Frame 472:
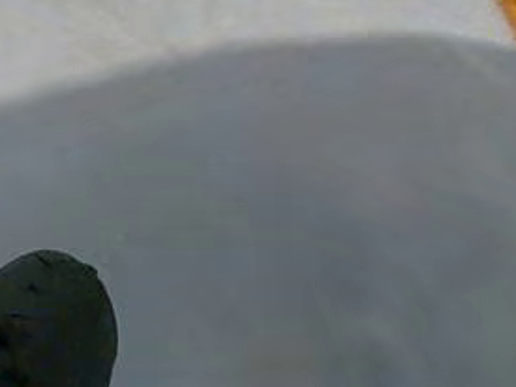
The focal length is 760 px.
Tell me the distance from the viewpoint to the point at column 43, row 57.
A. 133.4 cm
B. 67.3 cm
B
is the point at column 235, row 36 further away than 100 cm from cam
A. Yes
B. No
B
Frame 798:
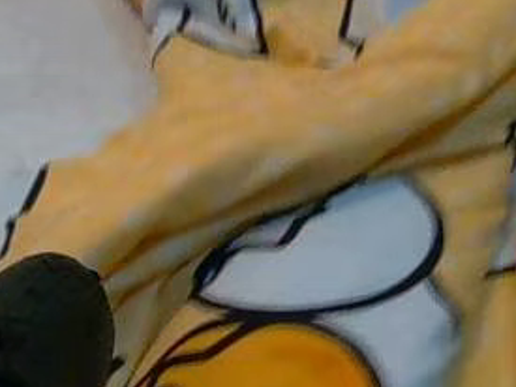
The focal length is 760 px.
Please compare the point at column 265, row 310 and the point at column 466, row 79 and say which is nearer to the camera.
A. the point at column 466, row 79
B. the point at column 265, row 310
B
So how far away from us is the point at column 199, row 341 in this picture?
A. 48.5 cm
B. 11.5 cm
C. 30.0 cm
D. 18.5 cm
C
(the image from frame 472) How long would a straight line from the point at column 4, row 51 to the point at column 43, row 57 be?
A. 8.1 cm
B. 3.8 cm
B
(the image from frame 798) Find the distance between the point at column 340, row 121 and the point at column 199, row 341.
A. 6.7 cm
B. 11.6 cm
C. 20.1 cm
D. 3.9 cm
B
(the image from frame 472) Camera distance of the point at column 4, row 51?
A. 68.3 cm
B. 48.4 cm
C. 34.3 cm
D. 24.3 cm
A
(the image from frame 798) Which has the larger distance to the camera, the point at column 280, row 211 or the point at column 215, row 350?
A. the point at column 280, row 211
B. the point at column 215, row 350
A
